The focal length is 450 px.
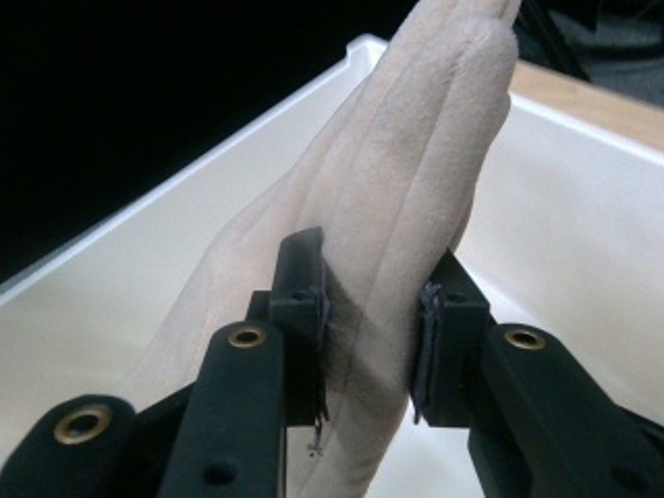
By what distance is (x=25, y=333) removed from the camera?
0.22 meters

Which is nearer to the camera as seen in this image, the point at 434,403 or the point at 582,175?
the point at 434,403

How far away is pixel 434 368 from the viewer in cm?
8.0

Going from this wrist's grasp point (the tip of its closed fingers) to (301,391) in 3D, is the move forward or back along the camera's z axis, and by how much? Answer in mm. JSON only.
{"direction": "back", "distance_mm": 32}

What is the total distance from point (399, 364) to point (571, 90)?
0.39 metres

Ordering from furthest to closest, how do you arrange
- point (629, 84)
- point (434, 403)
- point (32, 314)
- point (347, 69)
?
1. point (629, 84)
2. point (347, 69)
3. point (32, 314)
4. point (434, 403)

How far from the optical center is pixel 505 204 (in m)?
0.23

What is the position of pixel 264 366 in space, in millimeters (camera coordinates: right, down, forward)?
(-10, 17, 65)

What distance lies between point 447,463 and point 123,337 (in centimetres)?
18.7

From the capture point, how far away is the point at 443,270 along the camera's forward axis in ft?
0.29

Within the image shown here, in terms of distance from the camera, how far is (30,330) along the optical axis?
217 mm

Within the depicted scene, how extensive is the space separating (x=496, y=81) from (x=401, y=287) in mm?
39

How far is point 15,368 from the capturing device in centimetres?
22.4

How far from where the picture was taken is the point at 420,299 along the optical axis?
0.09 meters

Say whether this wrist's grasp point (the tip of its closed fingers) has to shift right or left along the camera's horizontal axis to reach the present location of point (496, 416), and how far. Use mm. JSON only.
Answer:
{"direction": "right", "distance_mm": 21}

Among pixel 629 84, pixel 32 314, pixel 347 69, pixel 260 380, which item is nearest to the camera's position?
pixel 260 380

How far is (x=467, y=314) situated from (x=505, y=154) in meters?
0.15

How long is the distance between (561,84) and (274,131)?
0.29 m

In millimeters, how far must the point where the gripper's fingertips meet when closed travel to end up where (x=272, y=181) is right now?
154

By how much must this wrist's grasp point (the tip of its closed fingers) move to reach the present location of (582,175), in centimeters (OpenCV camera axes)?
(9.5, -3.6, 6.9)

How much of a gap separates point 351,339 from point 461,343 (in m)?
0.02

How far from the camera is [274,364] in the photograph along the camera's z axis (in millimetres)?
65

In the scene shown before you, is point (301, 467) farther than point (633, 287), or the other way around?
point (633, 287)

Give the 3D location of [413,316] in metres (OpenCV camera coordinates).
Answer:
(0.015, 0.013, 0.086)

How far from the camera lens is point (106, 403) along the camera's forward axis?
2.39 inches

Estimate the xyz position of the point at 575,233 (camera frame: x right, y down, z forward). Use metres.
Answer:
(0.108, -0.007, 0.203)

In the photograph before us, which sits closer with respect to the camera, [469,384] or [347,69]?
[469,384]
